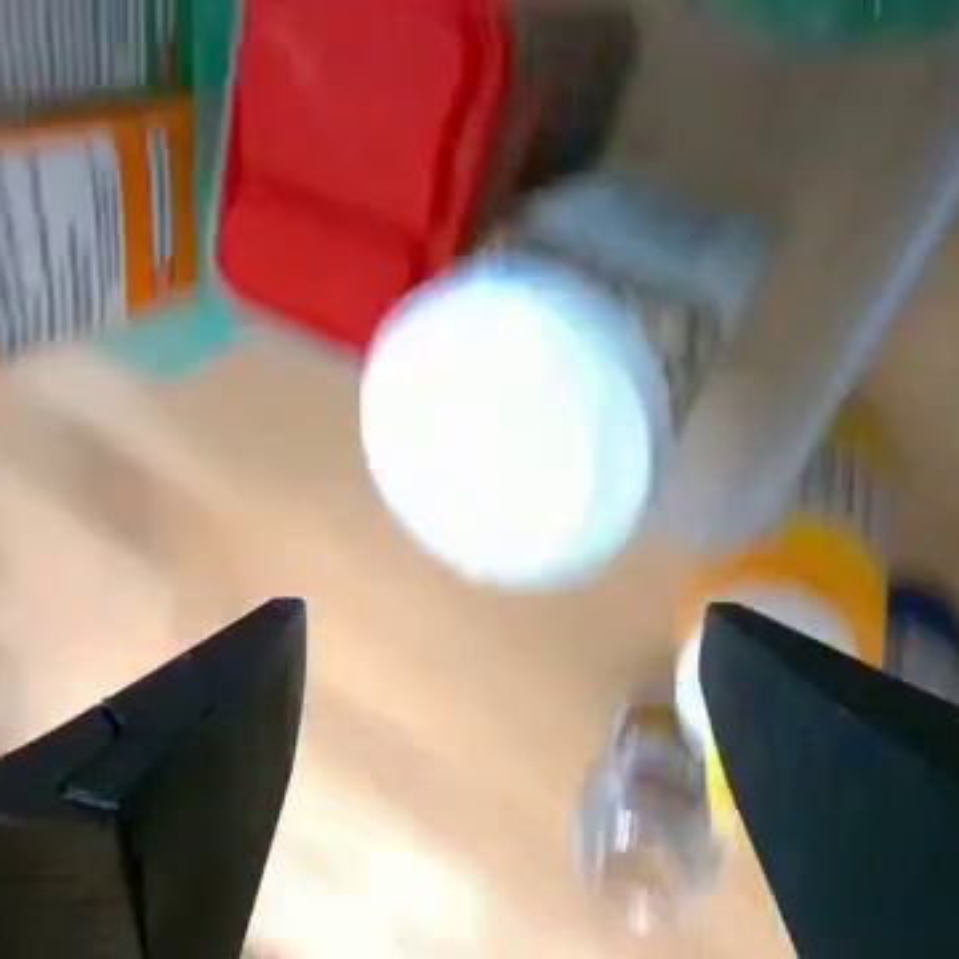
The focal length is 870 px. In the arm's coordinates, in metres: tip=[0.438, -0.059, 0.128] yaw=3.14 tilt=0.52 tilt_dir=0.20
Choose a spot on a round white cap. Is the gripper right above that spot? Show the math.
Round white cap: at (510, 390)
Going straight down, the gripper lands at: (564, 559)
Error right in the image: about -0.009 m
Error up in the image: about 0.026 m
Image right, in the arm's axes = (cos(yaw), sin(yaw)) = (cos(3.14), sin(3.14)) = (-1.000, 0.002)
Image up, in the arm's axes = (-sin(yaw), cos(yaw)) = (-0.002, -1.000)
Move = error right * image right + error up * image up = -0.009 * (-1.000, 0.002) + 0.026 * (-0.002, -1.000) = (0.009, -0.026) m
Target = tip + move = (0.438, -0.059) + (0.009, -0.026) = (0.447, -0.085) m
Length of the move = sqrt(0.009^2 + (-0.026)^2) = 0.028 m
Lined up (within 0.02 m)? 0.028 >= 0.02, so no
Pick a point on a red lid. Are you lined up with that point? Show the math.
Red lid: at (368, 78)
Going straight down, the gripper lands at: (564, 559)
Error right in the image: about -0.044 m
Error up in the image: about 0.065 m
Image right, in the arm's axes = (cos(yaw), sin(yaw)) = (cos(3.14), sin(3.14)) = (-1.000, 0.002)
Image up, in the arm's axes = (-sin(yaw), cos(yaw)) = (-0.002, -1.000)
Move = error right * image right + error up * image up = -0.044 * (-1.000, 0.002) + 0.065 * (-0.002, -1.000) = (0.044, -0.065) m
Target = tip + move = (0.438, -0.059) + (0.044, -0.065) = (0.482, -0.124) m
Length of the move = sqrt(0.044^2 + (-0.065)^2) = 0.078 m
Lined up (within 0.02 m)? 0.078 >= 0.02, so no
